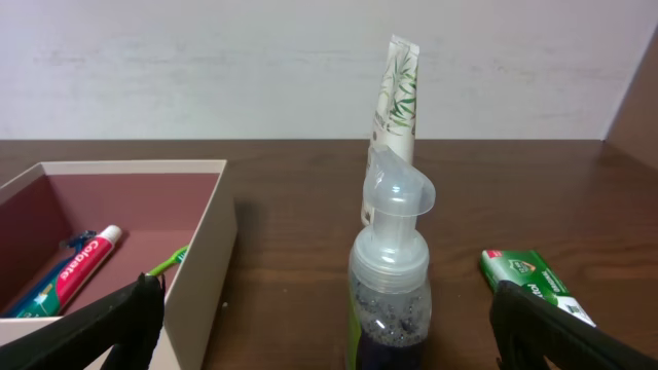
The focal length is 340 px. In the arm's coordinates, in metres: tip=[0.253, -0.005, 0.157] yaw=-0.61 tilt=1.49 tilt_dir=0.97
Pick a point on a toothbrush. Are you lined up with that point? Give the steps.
Toothbrush: at (160, 267)
Where the gripper would land if lowered straight down: below the picture
Error right in the picture ≈ -0.170 m
Error up in the picture ≈ 0.178 m
Picture right, in the arm's axes = (cos(yaw), sin(yaw)) = (cos(-0.61), sin(-0.61)) = (0.820, -0.573)
Picture up, in the arm's axes = (-sin(yaw), cos(yaw)) = (0.573, 0.820)
Move = error right × picture right + error up × picture up = -0.170 × (0.820, -0.573) + 0.178 × (0.573, 0.820) = (-0.037, 0.243) m
Goal = tip + move = (0.253, -0.005) + (-0.037, 0.243) = (0.216, 0.238) m
Distance to move = √((-0.037)² + 0.243²) = 0.246 m
Lined up (within 0.02 m)? 0.246 ≥ 0.02, so no
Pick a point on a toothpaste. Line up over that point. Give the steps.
Toothpaste: at (521, 267)
Where the gripper would land if lowered straight down: below the picture
Error right in the picture ≈ 0.170 m
Error up in the picture ≈ 0.162 m
Picture right, in the arm's axes = (cos(yaw), sin(yaw)) = (cos(-0.61), sin(-0.61)) = (0.820, -0.573)
Picture up, in the arm's axes = (-sin(yaw), cos(yaw)) = (0.573, 0.820)
Move = error right × picture right + error up × picture up = 0.170 × (0.820, -0.573) + 0.162 × (0.573, 0.820) = (0.232, 0.035) m
Goal = tip + move = (0.253, -0.005) + (0.232, 0.035) = (0.485, 0.030) m
Distance to move = √(0.232² + 0.035²) = 0.235 m
Lined up before moving (within 0.02 m)? 0.235 ≥ 0.02, so no
